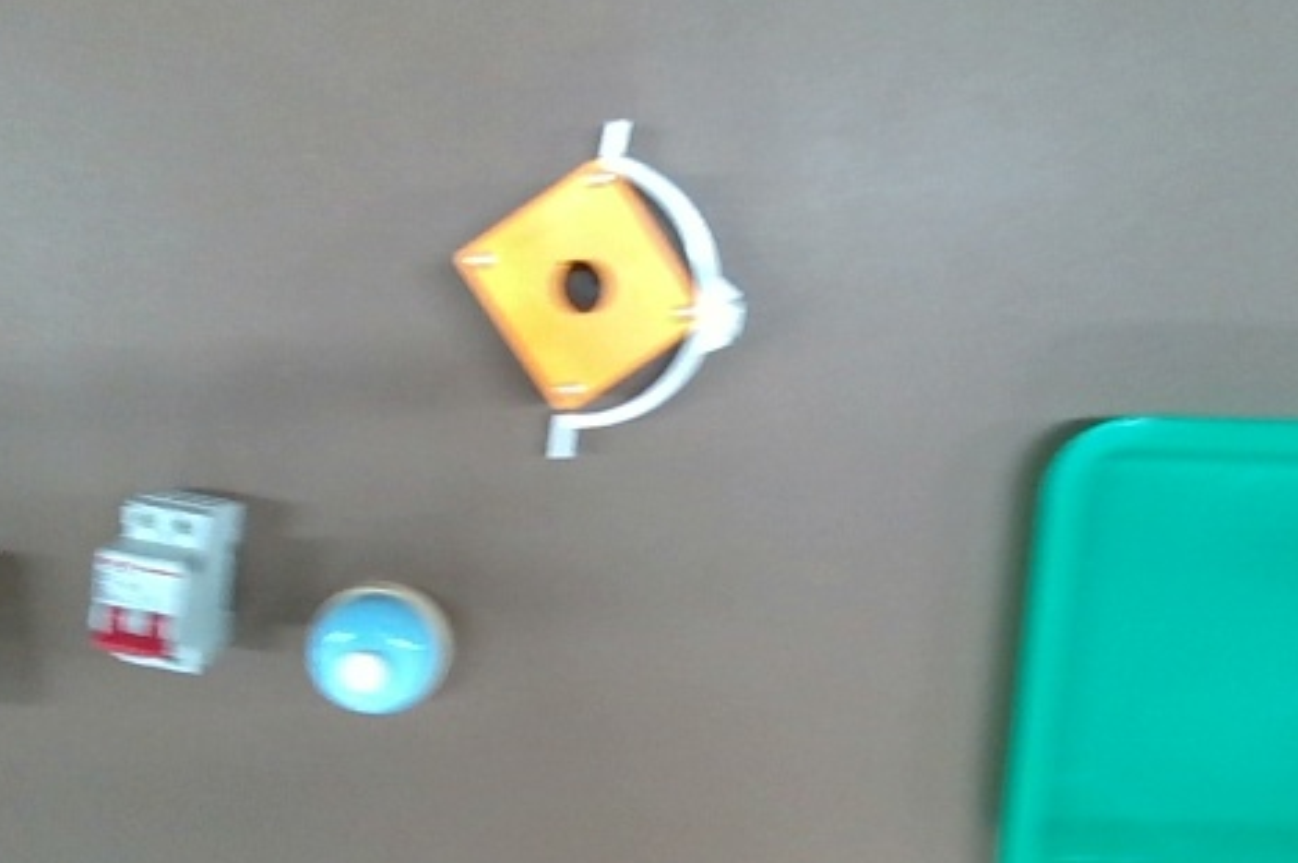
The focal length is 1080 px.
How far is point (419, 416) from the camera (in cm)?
51.8
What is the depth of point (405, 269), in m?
0.501
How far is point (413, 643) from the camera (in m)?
0.510
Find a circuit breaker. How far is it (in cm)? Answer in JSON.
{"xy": [164, 579], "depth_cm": 47.4}
